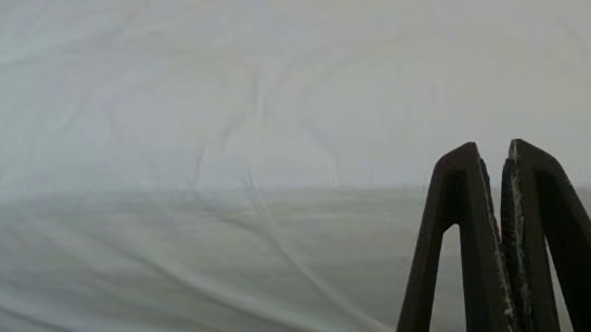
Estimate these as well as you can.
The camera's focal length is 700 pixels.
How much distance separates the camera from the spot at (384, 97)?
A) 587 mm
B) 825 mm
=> A) 587 mm
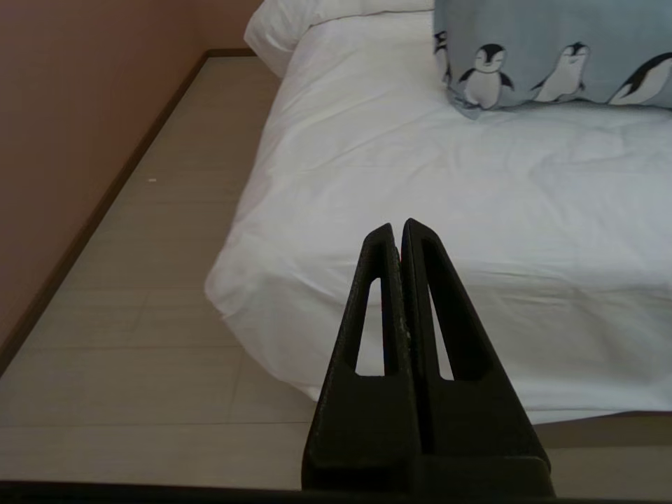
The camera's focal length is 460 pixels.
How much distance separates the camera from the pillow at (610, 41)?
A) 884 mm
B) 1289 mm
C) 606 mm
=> C) 606 mm
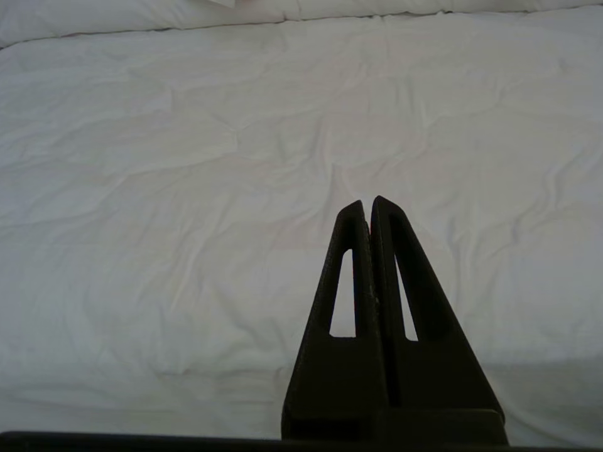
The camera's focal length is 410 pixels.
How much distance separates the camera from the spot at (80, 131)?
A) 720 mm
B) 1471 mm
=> A) 720 mm
